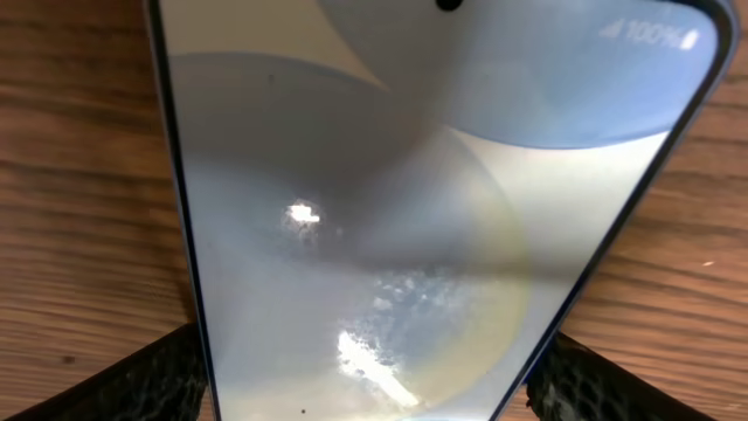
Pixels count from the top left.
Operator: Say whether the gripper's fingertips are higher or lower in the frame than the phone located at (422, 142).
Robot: lower
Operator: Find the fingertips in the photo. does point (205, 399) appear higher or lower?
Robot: lower
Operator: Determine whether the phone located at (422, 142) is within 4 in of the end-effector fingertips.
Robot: yep
